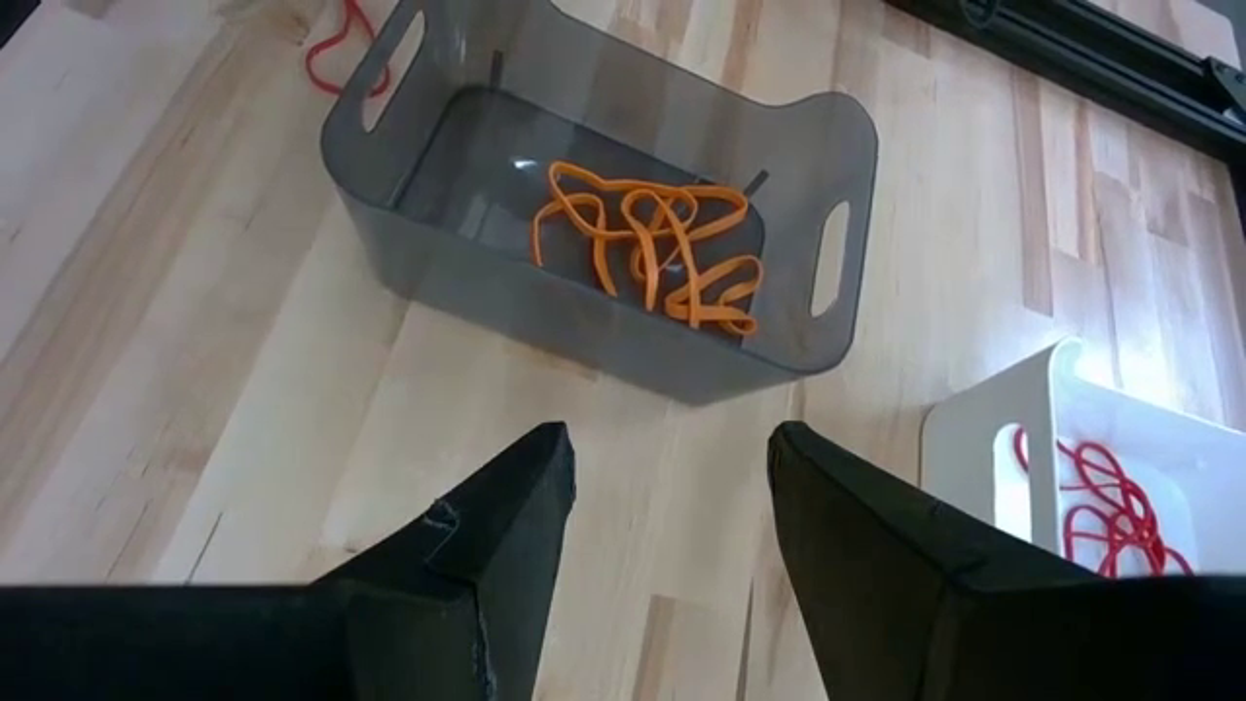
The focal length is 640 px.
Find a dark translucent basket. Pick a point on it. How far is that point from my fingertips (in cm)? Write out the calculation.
Where the fingertips would meet: pixel (683, 455), depth ≈ 10.9 cm
Dark translucent basket: pixel (526, 94), depth ≈ 31.9 cm
Ahead = object depth - fingertip depth = 31.9 - 10.9 = 21.0 cm
Right of the fingertips ≈ -5.8 cm
Down from the fingertips ≈ -14.5 cm
Distance = √(ahead² + right² + down²) = √(21.0² + (-5.8)² + (-14.5)²) = 26.2 cm
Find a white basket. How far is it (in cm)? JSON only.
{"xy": [1178, 454], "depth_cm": 33.9}
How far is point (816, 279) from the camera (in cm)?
27.2
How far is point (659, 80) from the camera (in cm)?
29.5
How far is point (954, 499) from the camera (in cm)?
28.6
